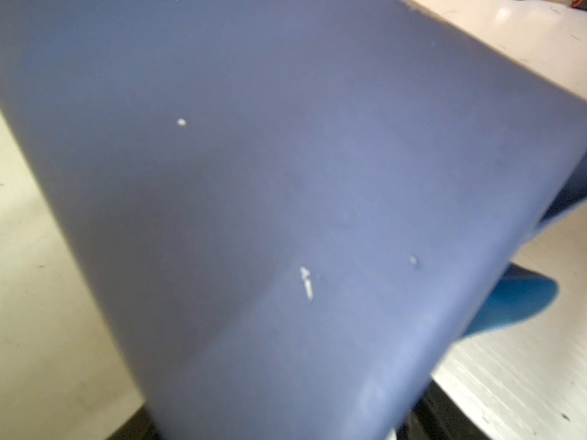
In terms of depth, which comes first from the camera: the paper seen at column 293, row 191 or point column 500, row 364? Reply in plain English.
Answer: Of the paper seen at column 293, row 191 and point column 500, row 364, nearest the camera position is the paper seen at column 293, row 191.
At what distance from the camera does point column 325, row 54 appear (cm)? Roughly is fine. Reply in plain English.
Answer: From the viewpoint of this photo, point column 325, row 54 is 8 centimeters away.
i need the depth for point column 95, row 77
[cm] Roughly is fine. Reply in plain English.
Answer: Point column 95, row 77 has a depth from the camera of 7 centimeters.
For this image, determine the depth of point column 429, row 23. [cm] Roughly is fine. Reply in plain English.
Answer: From the viewpoint of this photo, point column 429, row 23 is 9 centimeters away.
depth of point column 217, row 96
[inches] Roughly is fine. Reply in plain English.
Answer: Relative to the camera, point column 217, row 96 sits at a depth of 3 inches.
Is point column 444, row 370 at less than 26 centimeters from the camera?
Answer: yes
